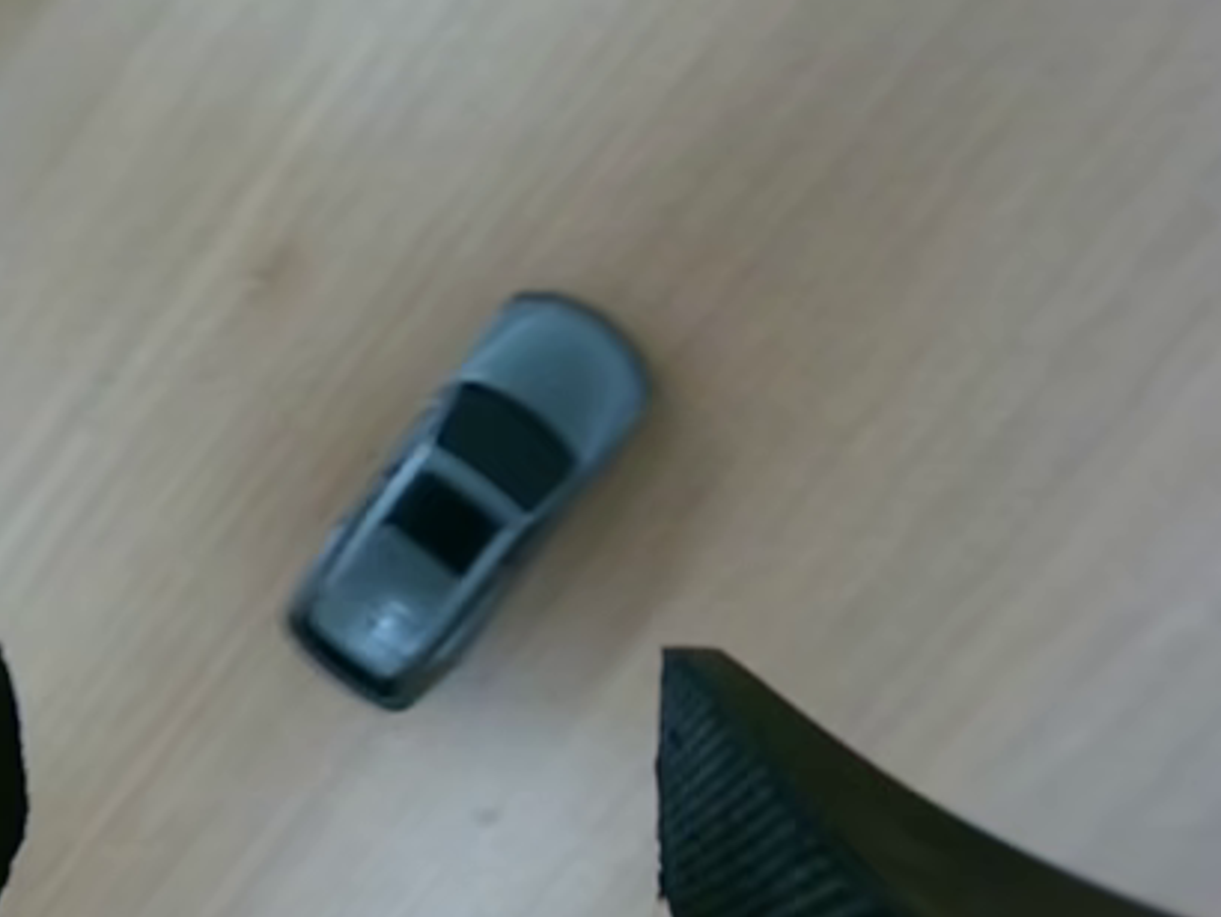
<question>i need the depth for the car seen at (552, 391)</question>
<answer>Approx. 17 cm.</answer>
<question>The car seen at (552, 391): how long?</question>
<answer>Approx. 7 cm.</answer>
<question>Does the car seen at (552, 391) measure less than 4.4 cm from side to side?</question>
<answer>Yes.</answer>
